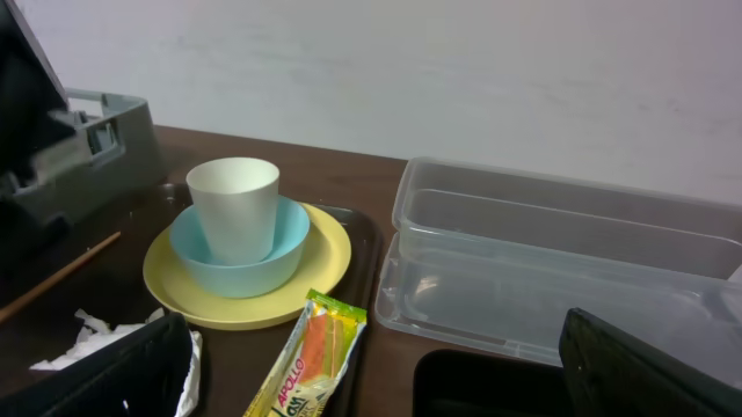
Q1. how far ahead along the gripper direction is the small white cup
Report lengths in inches.
A1. Roughly 9.6 inches ahead of the tips.

Q2. How far must I push the gripper forward so the fingertips line up with the black tray near <104, 290>? Report lengths in inches.
A2. It's 7.3 inches.

Q3. i need the depth for the snack wrapper
Report lengths in inches.
A3. Close to 9.9 inches.

Q4. Looking through the wrist camera, do I go up or down to face the snack wrapper head-on?
A4. Shift down, then it points at the snack wrapper.

Q5. i need the depth for the round yellow plate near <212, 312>
Report lengths in inches.
A5. Looks like 11.9 inches.

Q6. Left or right: where is the light blue dish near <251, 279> relative to the jaws?
A6. The light blue dish? left.

